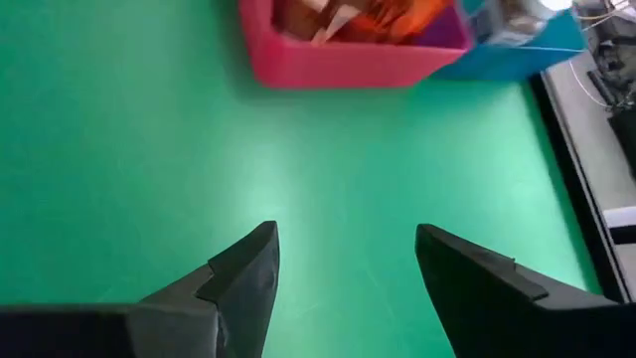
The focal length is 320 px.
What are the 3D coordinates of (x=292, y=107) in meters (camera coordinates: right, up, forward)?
(-0.026, 0.062, 0.272)

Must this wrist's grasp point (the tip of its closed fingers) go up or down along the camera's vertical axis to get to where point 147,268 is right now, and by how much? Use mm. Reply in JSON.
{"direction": "down", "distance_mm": 36}

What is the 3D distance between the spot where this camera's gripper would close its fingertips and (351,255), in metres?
0.151

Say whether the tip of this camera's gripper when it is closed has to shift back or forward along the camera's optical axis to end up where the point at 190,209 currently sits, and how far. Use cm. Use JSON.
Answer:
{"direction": "forward", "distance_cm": 11.1}

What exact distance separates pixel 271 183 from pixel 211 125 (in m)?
0.063

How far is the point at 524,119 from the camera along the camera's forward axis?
387 millimetres

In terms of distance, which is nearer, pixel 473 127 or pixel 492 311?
pixel 492 311

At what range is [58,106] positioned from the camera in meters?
0.207

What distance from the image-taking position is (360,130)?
0.292m

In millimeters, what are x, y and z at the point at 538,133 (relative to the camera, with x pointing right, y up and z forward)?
(261, 58, 388)

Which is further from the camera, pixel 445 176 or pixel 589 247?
pixel 589 247

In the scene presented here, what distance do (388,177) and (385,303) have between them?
10.6cm

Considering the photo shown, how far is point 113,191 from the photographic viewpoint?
206mm

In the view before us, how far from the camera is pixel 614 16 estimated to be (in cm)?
240.0

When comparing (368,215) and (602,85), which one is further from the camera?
(602,85)

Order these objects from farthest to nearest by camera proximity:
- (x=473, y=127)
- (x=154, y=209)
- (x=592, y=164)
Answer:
(x=592, y=164)
(x=473, y=127)
(x=154, y=209)

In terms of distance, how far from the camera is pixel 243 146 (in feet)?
0.810

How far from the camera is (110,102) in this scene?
0.220 meters

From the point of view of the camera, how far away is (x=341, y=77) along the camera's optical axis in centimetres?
27.2

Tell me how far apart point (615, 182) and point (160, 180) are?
2.573m

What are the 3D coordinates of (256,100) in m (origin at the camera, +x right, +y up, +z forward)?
(-0.054, 0.065, 0.262)

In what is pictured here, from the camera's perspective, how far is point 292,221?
24.4 centimetres

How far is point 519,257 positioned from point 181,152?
1.064 ft

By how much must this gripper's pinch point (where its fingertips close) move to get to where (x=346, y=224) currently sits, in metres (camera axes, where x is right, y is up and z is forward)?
(0.008, -0.016, 0.151)

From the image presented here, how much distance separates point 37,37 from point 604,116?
9.354ft

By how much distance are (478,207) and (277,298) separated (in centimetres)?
21.5

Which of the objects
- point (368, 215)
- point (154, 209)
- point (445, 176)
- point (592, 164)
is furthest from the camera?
point (592, 164)
